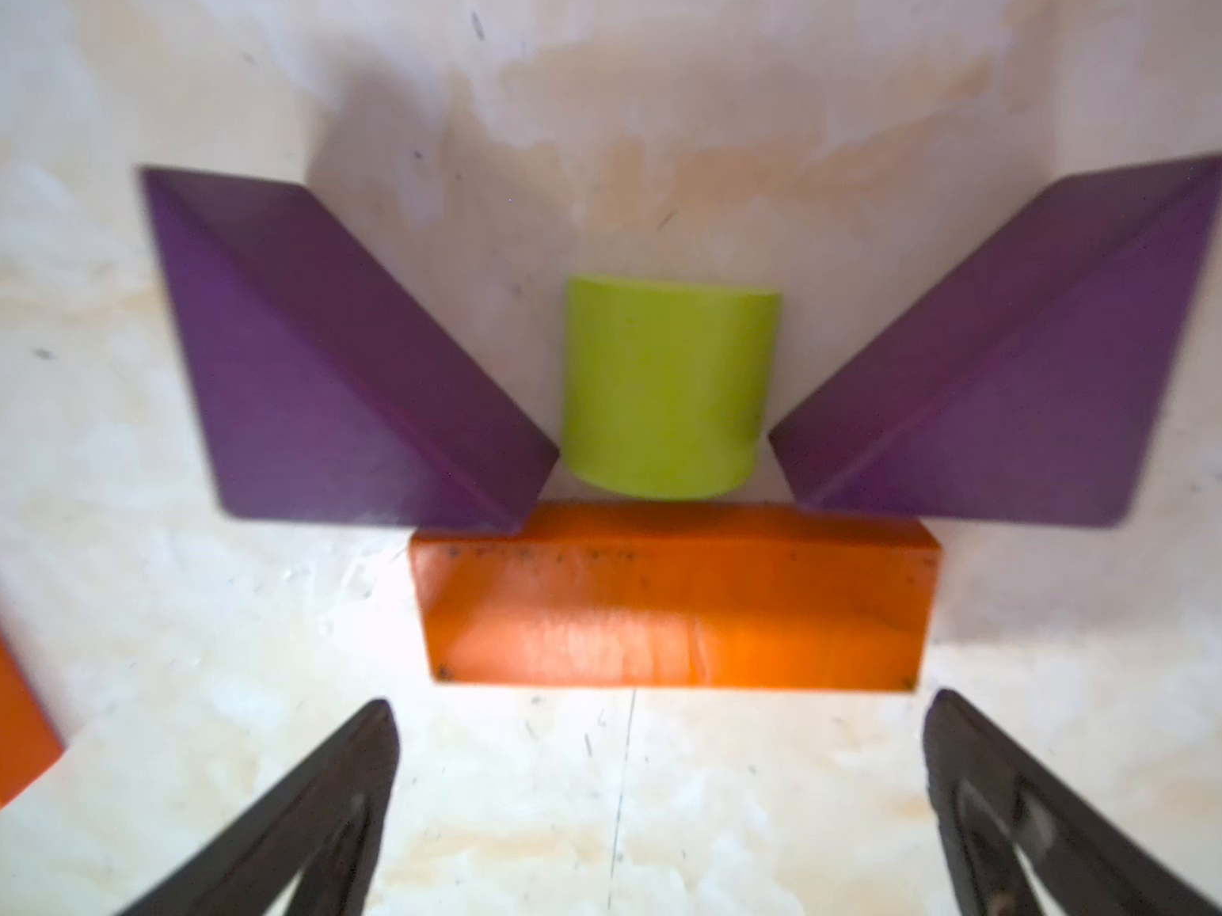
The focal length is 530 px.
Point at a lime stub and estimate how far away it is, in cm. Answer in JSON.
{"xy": [667, 385], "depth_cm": 8.0}
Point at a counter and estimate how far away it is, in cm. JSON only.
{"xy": [707, 89], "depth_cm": 8.4}
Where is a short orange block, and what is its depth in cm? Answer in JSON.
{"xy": [674, 599], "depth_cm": 9.4}
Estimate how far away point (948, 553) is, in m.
0.107
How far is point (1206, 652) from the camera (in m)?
0.112
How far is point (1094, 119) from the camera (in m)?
0.084
